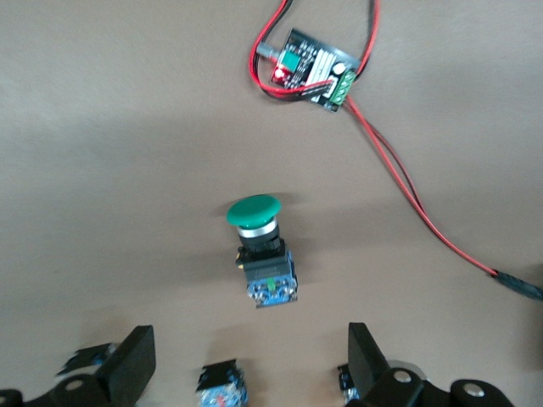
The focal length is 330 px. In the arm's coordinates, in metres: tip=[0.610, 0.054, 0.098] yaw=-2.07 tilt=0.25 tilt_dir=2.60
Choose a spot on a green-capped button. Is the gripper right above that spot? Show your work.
Green-capped button: at (253, 212)
Going straight down, the gripper lands at: (260, 259)
Offset right in the picture ~ -0.004 m
Offset up in the picture ~ 0.034 m
Picture right, in the arm's axes = (cos(yaw), sin(yaw)) = (cos(-2.07), sin(-2.07)) = (-0.479, -0.878)
Picture up, in the arm's axes = (-sin(yaw), cos(yaw)) = (0.878, -0.479)
Move = offset right * picture right + offset up * picture up = -0.004 * (-0.479, -0.878) + 0.034 * (0.878, -0.479) = (0.032, -0.013) m
New position = tip + move = (0.610, 0.054) + (0.032, -0.013) = (0.642, 0.041) m
Length of the move = sqrt(0.032**2 + (-0.013)**2) = 0.035 m
Lined up (within 0.02 m)? 0.035 >= 0.02, so no
